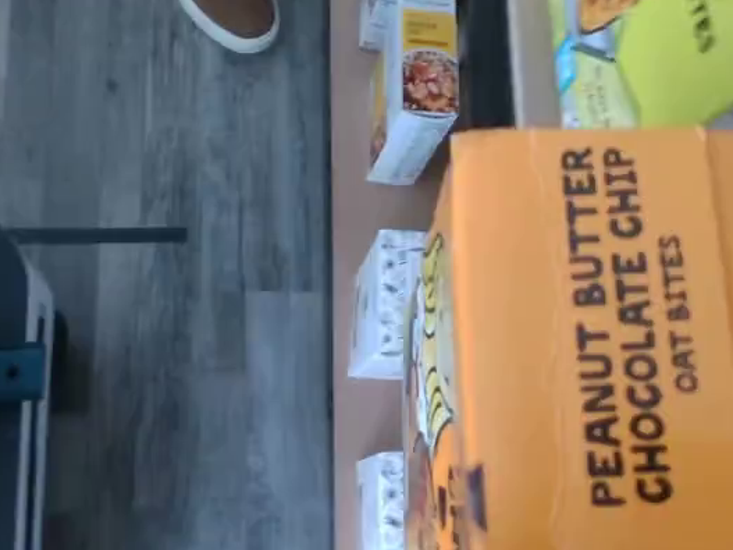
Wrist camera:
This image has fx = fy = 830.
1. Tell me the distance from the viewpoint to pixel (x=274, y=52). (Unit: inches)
44.3 inches.
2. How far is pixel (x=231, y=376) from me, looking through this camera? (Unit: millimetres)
1006 millimetres from the camera.
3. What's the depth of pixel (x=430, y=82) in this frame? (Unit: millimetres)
Approximately 835 millimetres.
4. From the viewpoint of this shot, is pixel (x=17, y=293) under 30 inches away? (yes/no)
Yes
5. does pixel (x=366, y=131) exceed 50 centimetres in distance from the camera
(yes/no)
Yes
